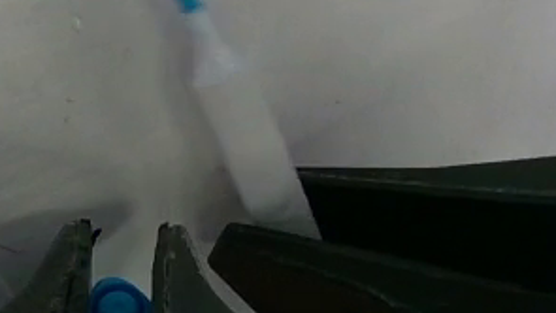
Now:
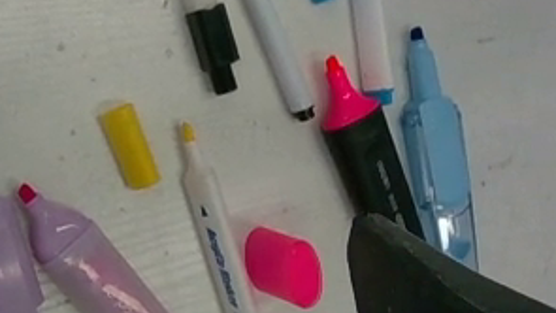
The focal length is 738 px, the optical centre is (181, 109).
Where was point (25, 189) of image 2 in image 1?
out of view
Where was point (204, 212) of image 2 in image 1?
out of view
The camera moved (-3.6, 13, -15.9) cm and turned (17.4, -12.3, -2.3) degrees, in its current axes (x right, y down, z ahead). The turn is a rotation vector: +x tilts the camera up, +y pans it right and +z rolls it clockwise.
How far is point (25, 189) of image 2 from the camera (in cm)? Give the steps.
Match in image 1: out of view, so can't triangulate
Estimated depth ~ 25.2 cm
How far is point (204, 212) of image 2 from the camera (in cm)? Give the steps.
Match in image 1: out of view, so can't triangulate
Estimated depth ~ 27.8 cm
